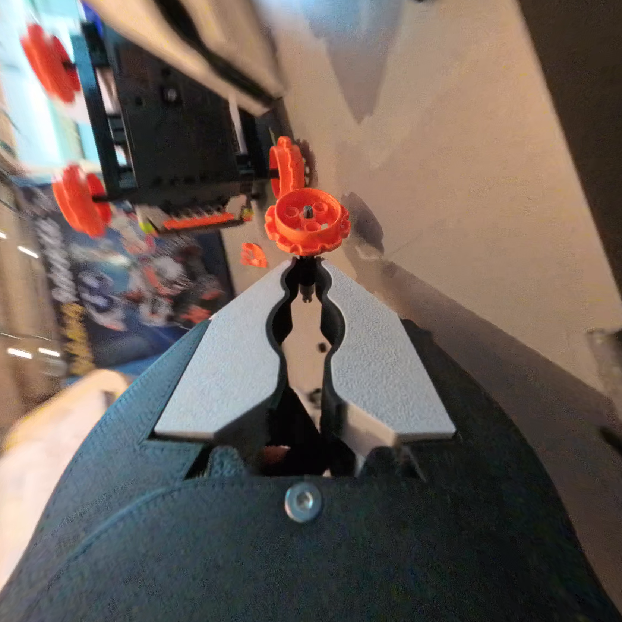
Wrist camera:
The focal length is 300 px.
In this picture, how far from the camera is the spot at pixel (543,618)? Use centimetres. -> Approximately 4 cm.
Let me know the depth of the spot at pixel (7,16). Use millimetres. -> Roughly 4205 mm.
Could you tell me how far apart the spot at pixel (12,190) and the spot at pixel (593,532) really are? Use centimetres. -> Around 718 cm, point to point.
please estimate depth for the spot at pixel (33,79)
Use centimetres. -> I'd estimate 461 cm.
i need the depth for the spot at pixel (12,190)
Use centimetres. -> Close to 479 cm.
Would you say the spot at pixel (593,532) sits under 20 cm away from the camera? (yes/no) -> Yes.
